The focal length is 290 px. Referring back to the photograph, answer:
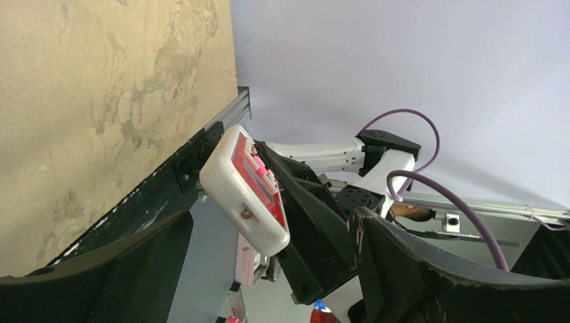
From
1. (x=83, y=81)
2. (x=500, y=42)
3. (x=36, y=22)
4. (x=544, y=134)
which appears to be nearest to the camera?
(x=36, y=22)

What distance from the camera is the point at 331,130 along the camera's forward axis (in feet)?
2.71

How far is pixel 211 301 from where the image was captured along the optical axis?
733mm

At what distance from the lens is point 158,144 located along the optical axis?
1.541 ft

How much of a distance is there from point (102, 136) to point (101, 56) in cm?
9.6

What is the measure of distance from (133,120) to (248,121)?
45.8 centimetres

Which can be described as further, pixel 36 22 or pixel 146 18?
pixel 146 18

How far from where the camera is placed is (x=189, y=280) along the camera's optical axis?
60.7cm

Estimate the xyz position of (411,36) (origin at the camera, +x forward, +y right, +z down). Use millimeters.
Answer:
(659, 280, -293)

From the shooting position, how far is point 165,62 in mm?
461

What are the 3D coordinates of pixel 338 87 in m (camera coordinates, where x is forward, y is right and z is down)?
(0.759, 0.129, -0.200)

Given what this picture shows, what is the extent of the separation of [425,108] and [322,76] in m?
0.28

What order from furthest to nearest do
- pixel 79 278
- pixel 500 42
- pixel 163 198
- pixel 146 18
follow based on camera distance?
pixel 500 42 → pixel 163 198 → pixel 146 18 → pixel 79 278

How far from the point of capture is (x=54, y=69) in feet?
0.95

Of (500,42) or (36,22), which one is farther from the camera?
(500,42)

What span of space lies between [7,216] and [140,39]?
268mm

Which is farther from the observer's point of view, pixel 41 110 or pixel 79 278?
pixel 41 110

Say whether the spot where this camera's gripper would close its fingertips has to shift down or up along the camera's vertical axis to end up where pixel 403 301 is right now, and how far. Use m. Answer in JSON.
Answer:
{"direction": "down", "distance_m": 0.018}

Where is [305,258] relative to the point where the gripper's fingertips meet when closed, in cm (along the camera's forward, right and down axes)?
(8.7, 2.1, 5.3)

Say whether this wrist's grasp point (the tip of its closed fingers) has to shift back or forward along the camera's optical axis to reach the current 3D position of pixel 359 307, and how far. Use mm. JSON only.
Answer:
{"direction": "forward", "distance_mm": 86}

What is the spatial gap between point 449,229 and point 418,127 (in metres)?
0.33

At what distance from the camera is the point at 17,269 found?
0.910 ft

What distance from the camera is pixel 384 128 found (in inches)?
31.19

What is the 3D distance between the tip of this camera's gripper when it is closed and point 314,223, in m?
0.09

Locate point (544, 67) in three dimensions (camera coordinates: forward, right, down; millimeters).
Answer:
(633, 564, -213)

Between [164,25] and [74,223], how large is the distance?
12.26 inches

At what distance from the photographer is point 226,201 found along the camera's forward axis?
124 mm
